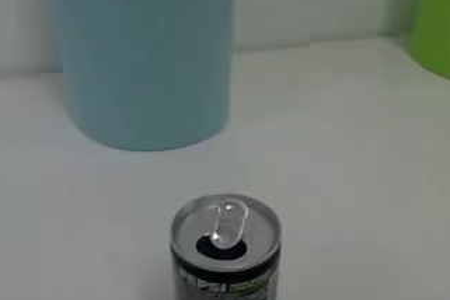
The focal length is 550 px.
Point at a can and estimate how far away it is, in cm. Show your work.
Position in the image: (226, 296)
Edges: (175, 296), (276, 296)
Span in pixels = 276 - 175 = 101 px
Real span: about 4.8 cm
Distance from the camera = focal length * real span / span in pixels = 550 * 4.8 / 101 = 26.1 cm
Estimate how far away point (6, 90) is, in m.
0.56
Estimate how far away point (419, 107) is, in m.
0.59
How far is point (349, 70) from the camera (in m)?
0.66
